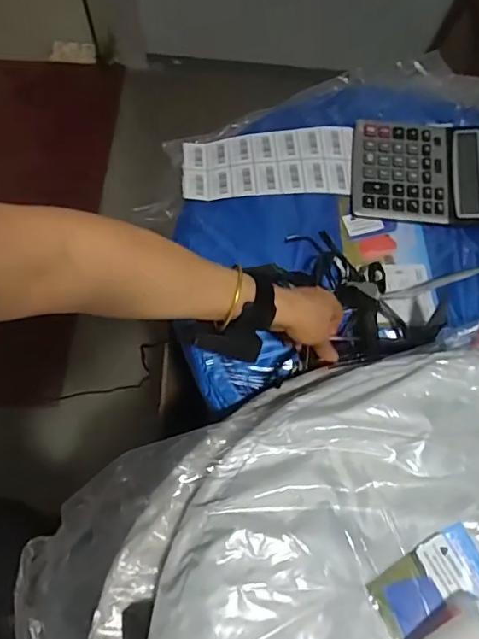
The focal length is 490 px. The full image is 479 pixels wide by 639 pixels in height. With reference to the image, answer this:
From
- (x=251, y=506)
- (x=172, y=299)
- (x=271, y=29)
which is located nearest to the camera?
(x=172, y=299)

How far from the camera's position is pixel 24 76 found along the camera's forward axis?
5.498ft

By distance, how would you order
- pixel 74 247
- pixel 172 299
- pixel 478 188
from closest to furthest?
pixel 74 247, pixel 172 299, pixel 478 188

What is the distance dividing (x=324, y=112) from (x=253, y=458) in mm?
481

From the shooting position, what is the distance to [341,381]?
0.49m

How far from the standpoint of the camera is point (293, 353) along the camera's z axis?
58.4cm

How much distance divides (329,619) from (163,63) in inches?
65.84

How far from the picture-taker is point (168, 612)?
41.9cm

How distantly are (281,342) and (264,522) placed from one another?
21.1 cm

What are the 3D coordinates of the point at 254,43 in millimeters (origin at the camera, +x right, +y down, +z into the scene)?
(45, -853, 1469)

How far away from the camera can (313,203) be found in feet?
2.05

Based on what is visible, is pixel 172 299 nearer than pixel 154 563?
Yes

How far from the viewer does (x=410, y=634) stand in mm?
432

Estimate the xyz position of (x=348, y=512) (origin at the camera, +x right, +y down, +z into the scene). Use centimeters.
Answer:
(9.9, 17.4, 45.4)

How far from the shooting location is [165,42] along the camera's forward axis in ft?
5.03

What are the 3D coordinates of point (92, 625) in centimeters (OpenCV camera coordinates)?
(-12.9, 26.8, 44.8)

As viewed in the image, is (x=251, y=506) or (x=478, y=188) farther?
(x=478, y=188)

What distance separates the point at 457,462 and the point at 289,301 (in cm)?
21.9

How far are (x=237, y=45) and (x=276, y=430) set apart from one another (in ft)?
4.59

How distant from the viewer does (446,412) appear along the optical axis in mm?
472

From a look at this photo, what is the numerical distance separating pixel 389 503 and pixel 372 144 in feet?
1.47

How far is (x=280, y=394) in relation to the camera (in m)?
0.52

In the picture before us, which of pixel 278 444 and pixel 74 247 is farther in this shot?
pixel 278 444
